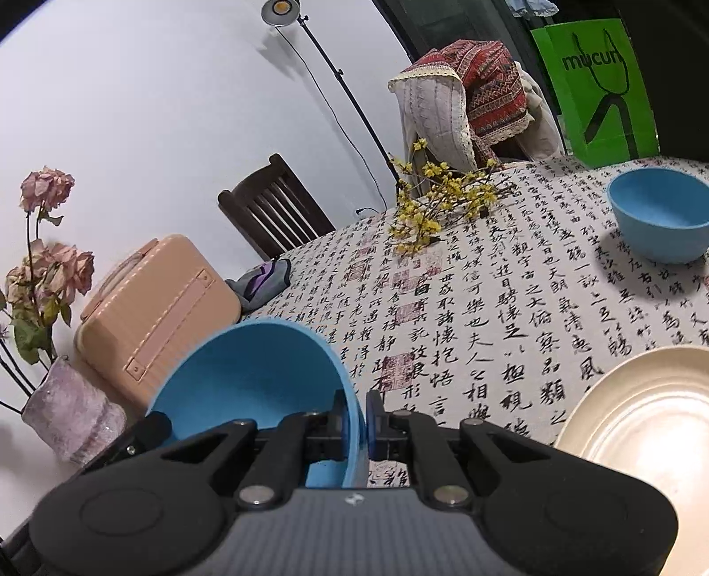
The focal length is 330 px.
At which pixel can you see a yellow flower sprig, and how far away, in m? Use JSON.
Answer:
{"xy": [444, 203], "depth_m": 0.537}

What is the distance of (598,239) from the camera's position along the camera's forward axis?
1.125ft

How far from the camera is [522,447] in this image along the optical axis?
69 mm

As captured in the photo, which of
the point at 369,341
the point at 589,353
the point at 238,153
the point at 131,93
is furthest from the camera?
the point at 238,153

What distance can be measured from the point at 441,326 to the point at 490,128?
0.90m

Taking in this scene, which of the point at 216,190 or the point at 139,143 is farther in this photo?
the point at 216,190

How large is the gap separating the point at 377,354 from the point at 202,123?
1034 millimetres

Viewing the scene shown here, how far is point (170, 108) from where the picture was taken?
2.797 feet

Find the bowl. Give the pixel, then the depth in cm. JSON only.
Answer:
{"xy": [248, 377], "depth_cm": 19.2}

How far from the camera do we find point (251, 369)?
190mm

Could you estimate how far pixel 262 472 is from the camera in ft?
0.20

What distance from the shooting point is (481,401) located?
274mm

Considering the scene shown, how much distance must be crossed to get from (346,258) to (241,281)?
268 mm

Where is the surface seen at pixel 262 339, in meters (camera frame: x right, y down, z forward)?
(-0.052, 0.028, 0.181)

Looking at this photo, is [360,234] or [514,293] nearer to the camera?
[514,293]

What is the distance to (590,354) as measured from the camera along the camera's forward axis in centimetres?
24.3

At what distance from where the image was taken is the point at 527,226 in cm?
44.4

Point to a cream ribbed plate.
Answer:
(644, 426)

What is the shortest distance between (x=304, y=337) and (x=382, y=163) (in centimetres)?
183.7

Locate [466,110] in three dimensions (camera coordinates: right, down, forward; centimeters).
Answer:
(37.1, -61.0, 95.7)
